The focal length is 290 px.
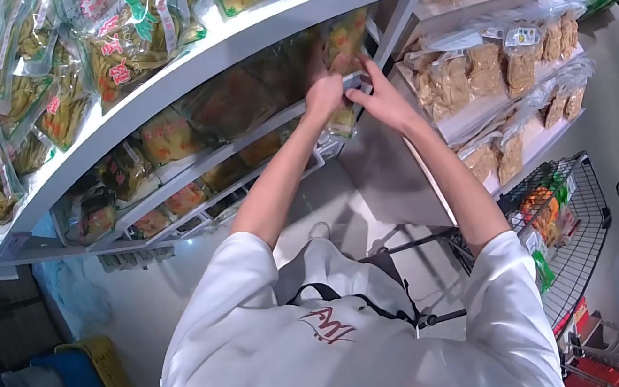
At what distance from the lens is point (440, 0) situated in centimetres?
38.1

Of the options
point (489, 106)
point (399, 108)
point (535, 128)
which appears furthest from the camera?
point (535, 128)

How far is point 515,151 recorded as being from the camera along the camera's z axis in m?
0.616

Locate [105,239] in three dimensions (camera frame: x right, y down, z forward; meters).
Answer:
(-0.447, 0.102, 0.506)

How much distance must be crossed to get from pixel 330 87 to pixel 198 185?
52.1cm

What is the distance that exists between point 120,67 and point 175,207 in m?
0.608

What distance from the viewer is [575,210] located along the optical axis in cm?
88.5

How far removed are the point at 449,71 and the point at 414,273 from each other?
49.73 inches

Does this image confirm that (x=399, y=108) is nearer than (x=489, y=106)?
Yes

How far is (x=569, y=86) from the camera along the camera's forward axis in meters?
0.575

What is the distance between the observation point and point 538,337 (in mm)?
198

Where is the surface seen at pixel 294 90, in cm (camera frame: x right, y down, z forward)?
(-3.1, -19.1, 51.2)

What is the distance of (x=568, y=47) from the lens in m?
0.530

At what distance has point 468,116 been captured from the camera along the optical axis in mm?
527

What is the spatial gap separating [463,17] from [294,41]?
35.8cm

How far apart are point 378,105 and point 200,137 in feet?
1.118

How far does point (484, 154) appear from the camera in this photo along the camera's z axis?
0.603 metres

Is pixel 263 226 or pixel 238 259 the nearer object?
pixel 238 259

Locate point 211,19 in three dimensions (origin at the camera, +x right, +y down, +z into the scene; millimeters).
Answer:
(-117, -196, 272)

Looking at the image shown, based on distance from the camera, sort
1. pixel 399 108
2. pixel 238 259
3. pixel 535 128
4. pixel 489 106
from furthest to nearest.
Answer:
pixel 535 128 > pixel 489 106 > pixel 399 108 > pixel 238 259

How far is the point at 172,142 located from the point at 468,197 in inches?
19.82

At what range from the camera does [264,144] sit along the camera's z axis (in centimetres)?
77.3
